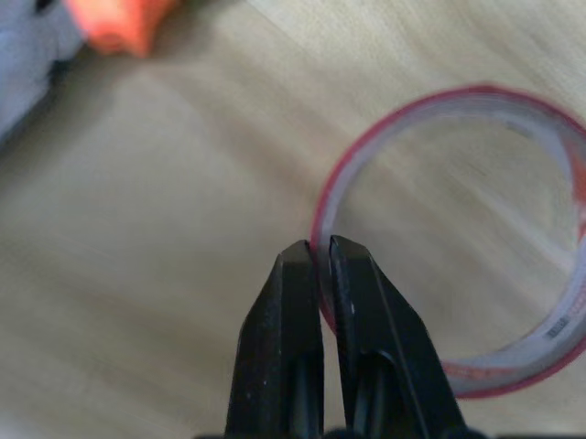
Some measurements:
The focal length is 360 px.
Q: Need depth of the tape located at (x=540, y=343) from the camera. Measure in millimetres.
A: 109 millimetres
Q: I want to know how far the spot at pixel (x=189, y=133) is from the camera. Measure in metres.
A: 0.102 metres
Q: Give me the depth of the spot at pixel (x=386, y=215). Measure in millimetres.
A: 112 millimetres
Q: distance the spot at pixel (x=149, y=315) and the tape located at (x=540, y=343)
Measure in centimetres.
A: 11.6 centimetres
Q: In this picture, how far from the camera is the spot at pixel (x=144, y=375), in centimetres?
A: 9.8 centimetres
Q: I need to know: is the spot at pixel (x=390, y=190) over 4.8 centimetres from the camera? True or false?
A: true
